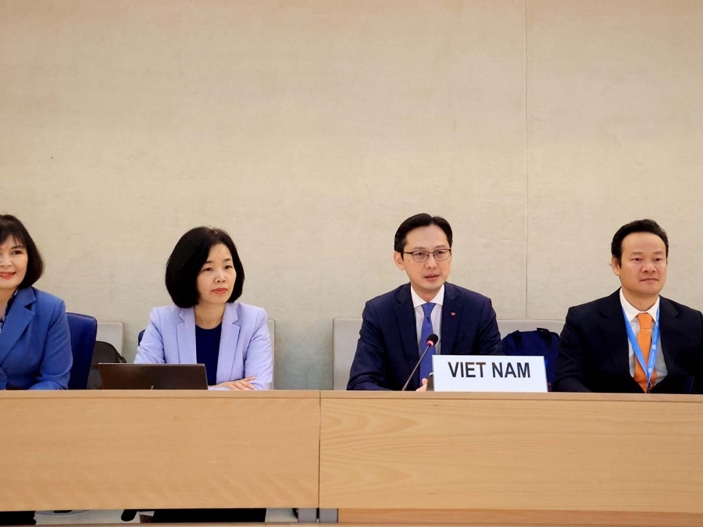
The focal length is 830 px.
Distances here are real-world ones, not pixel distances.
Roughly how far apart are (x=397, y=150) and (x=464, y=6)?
2.69 feet

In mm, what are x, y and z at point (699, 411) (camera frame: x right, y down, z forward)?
(806, 344, 1937)

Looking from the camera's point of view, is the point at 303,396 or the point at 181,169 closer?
the point at 303,396

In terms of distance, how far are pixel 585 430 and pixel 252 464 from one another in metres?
0.77

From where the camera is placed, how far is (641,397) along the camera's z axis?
6.41ft

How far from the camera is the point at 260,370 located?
2958mm

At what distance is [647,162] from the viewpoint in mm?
4243

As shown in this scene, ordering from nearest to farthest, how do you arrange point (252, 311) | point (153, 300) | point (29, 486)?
point (29, 486) < point (252, 311) < point (153, 300)

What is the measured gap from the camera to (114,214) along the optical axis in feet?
13.7

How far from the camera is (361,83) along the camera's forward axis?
424cm

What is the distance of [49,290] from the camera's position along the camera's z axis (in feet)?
13.7

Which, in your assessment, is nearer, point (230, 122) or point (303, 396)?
point (303, 396)

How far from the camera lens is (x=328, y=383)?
4241 millimetres

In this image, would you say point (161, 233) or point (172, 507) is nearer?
point (172, 507)

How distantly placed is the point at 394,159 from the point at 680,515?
2611mm

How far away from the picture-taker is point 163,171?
418 centimetres

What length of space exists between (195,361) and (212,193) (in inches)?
56.4

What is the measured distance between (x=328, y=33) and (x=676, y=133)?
184 centimetres

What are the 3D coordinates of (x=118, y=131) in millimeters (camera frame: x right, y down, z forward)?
(-1171, -663, 4170)

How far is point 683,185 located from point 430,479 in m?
2.91

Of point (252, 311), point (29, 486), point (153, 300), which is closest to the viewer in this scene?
point (29, 486)

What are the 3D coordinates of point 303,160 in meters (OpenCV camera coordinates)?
(-0.24, -0.52, 4.21)

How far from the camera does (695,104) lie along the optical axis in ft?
14.0
